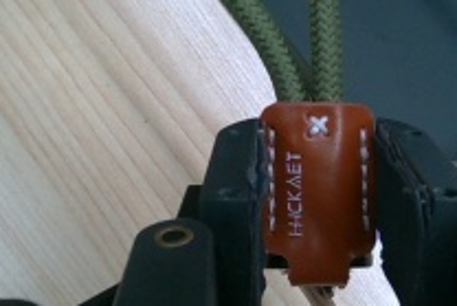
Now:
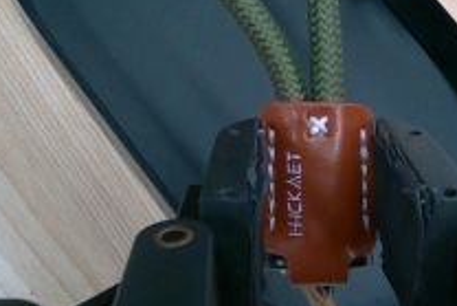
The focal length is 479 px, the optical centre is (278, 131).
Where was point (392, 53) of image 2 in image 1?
out of view
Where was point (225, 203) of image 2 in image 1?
on the gripper
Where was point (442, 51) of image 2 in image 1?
out of view
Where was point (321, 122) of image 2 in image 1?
moved
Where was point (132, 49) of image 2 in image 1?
out of view
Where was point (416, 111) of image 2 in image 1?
out of view
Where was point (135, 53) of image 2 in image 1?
out of view
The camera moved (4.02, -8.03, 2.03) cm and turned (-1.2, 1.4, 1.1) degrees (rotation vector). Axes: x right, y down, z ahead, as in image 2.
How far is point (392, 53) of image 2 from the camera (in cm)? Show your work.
Same point in image 1: out of view, so can't triangulate
Estimated depth ≈ 24.9 cm
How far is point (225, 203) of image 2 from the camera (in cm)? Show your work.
Same point in image 1: it moves with the camera, so can't triangulate
Estimated depth ≈ 7.4 cm
